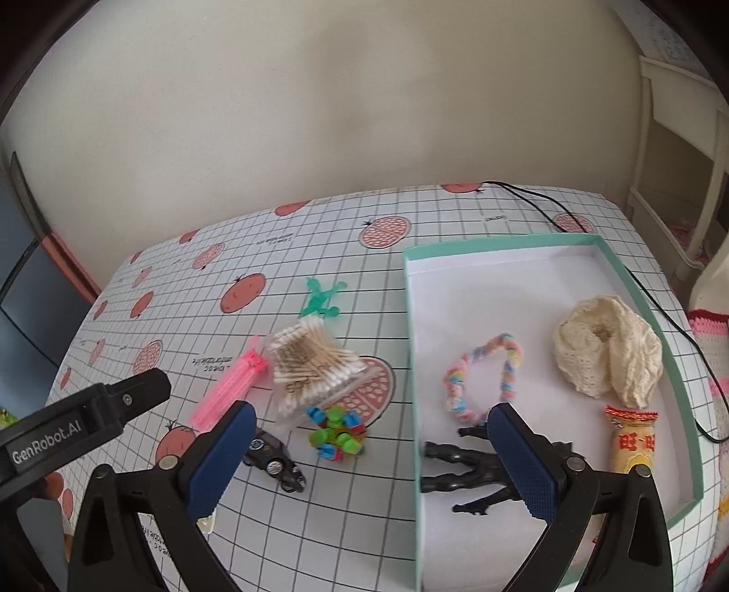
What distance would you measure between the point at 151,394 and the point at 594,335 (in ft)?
0.917

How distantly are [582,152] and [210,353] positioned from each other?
64.6 cm

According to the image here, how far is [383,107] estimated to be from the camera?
1.165ft

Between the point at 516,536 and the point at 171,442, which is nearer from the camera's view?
the point at 516,536

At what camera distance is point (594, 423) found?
0.149 meters

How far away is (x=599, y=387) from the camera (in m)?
0.149

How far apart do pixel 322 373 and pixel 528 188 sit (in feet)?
1.295

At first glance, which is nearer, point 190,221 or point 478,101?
point 478,101

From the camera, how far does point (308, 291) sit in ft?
1.012

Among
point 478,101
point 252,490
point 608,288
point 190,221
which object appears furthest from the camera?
point 190,221

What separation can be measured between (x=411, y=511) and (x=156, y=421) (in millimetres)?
291

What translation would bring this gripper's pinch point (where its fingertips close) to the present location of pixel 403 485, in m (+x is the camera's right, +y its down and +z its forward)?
(0.022, 0.076, 0.038)

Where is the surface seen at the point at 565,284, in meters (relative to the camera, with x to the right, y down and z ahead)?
(0.196, -0.037, 0.230)

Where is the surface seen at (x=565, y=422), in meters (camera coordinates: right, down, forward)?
(0.144, 0.075, 0.158)

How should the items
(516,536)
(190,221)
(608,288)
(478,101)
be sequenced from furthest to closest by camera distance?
(190,221) > (478,101) > (608,288) > (516,536)

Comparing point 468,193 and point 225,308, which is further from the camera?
point 468,193

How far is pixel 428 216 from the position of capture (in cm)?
34.6

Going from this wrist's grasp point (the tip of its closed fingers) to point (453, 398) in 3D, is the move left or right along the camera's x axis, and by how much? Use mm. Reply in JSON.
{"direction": "right", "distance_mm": 56}

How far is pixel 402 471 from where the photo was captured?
17.4 centimetres

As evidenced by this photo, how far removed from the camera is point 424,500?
155 mm

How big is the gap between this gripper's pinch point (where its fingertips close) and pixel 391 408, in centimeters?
8.3

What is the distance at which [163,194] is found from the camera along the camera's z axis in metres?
0.536

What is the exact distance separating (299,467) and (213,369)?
0.506 feet

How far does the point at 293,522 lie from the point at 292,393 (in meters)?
0.102

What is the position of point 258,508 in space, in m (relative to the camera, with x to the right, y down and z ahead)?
(-0.087, 0.148, 0.171)

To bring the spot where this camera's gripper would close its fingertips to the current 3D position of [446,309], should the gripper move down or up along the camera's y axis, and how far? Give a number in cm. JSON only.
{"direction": "up", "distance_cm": 4.7}

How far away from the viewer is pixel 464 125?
354mm
